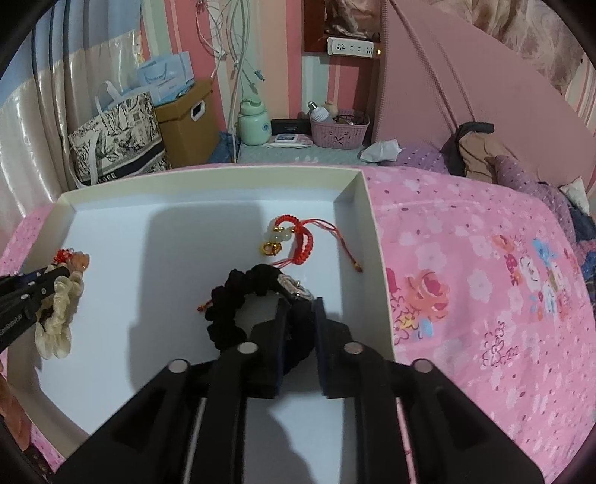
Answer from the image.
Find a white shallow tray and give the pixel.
(x=367, y=208)
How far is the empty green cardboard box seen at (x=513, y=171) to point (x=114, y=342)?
Not in view
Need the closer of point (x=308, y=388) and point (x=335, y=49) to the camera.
Point (x=308, y=388)
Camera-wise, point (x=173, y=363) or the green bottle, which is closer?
Point (x=173, y=363)
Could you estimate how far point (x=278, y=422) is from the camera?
Around 10 cm
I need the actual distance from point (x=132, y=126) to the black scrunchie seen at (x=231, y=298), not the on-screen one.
Around 50 cm
